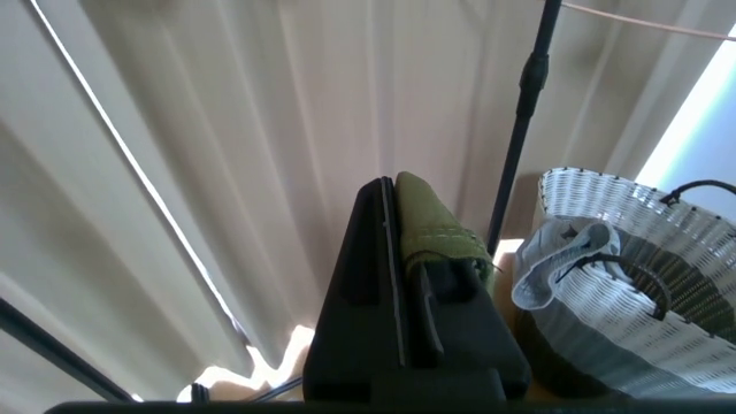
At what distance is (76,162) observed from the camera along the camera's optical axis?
1.694 ft

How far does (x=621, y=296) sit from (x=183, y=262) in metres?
0.78

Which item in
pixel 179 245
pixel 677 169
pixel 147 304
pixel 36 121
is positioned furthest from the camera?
pixel 677 169

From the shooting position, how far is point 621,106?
3.124ft

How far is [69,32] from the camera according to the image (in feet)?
1.27

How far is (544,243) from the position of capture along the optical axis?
71.3 centimetres

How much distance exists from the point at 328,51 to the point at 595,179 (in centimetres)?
71.3

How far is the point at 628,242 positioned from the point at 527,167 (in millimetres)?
308

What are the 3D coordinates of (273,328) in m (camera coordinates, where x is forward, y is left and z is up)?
(0.958, 0.229, -0.314)

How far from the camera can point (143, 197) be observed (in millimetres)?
552

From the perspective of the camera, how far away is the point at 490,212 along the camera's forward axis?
105.0 cm

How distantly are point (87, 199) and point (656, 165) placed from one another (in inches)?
60.68

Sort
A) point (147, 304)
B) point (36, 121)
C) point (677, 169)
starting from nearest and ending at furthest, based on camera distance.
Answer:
1. point (36, 121)
2. point (147, 304)
3. point (677, 169)

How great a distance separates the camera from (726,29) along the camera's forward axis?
0.89 m

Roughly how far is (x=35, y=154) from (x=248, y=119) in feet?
0.96

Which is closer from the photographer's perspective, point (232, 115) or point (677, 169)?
point (232, 115)

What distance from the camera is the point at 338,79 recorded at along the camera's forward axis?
600 mm

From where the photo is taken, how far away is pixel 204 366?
1011 mm

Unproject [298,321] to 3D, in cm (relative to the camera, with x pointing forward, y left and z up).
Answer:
(103.7, 17.8, -32.0)

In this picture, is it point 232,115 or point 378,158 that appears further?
point 378,158

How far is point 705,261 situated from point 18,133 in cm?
126.4

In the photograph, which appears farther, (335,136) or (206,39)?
(335,136)

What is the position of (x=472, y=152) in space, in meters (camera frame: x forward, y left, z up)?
(0.866, -0.253, 0.124)
